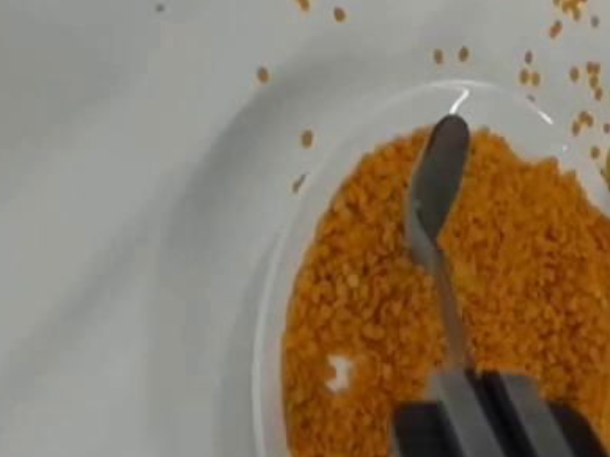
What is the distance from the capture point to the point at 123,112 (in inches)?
10.93

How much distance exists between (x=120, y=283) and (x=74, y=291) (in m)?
0.013

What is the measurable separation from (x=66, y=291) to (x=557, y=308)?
179mm

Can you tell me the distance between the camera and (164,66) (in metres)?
0.287

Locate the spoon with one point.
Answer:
(439, 197)

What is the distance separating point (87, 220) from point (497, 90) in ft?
0.507

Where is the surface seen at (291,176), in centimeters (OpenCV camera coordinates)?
(-0.4, -1.5, 31.3)

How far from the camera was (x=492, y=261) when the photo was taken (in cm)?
34.7

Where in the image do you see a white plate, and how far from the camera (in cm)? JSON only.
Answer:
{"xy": [271, 377], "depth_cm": 30.1}

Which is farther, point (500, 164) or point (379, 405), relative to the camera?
point (500, 164)

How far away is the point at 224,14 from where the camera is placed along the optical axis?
0.991ft

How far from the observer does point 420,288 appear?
12.79 inches

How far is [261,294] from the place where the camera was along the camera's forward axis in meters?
0.302

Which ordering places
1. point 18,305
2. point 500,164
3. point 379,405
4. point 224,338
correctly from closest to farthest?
point 18,305
point 224,338
point 379,405
point 500,164

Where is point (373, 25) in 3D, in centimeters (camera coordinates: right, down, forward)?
(2.1, -6.2, 34.0)

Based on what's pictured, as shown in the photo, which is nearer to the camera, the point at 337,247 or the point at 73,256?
the point at 73,256

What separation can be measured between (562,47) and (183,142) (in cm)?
17.7

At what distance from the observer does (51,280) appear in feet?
0.852

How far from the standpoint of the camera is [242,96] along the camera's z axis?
0.304 meters
